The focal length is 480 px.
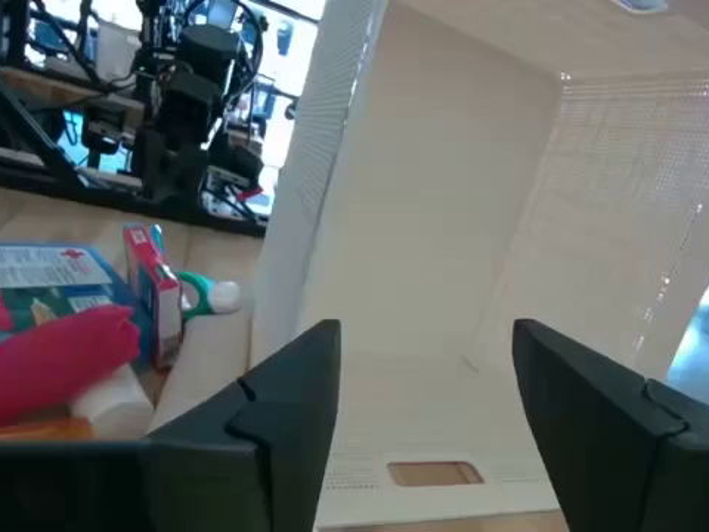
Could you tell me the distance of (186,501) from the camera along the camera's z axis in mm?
41

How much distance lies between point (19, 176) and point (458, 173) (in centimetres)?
57.8

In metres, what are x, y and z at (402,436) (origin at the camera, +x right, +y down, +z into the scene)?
(0.039, 0.137, 0.385)

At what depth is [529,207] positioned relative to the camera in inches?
17.35

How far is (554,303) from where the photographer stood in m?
0.415

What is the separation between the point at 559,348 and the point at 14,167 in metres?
0.775

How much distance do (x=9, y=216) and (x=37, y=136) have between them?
0.123m

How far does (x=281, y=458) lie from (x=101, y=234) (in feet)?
2.042

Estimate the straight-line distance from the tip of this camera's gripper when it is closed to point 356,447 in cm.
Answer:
28.1

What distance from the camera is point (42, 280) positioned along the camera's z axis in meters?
0.409

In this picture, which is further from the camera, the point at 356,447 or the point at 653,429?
the point at 356,447

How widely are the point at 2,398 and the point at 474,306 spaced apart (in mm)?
349

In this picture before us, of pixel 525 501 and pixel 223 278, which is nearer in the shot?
pixel 525 501

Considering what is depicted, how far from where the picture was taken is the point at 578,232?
405mm

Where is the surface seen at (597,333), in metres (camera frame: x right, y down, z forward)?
(0.195, 0.054, 0.370)

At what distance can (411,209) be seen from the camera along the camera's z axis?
0.395m

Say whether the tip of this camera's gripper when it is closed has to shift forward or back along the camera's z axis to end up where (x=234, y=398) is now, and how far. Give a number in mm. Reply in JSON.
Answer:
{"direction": "back", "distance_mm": 38}

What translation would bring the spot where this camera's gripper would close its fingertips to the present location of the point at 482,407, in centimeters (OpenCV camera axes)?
(10.2, 11.5, 34.0)

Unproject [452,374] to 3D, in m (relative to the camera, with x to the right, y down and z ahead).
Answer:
(0.096, 0.105, 0.463)

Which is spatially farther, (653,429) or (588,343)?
(588,343)

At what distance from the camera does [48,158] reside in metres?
0.655

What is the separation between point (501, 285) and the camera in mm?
451

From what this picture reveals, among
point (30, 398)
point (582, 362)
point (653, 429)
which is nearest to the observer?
point (653, 429)

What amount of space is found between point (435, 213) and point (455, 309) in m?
0.091

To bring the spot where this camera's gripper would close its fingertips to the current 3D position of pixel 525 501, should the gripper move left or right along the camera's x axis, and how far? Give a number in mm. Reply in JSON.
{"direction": "right", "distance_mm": 107}

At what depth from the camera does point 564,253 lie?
413mm

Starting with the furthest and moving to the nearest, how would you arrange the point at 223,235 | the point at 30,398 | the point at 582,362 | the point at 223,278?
the point at 223,235 > the point at 223,278 > the point at 30,398 > the point at 582,362
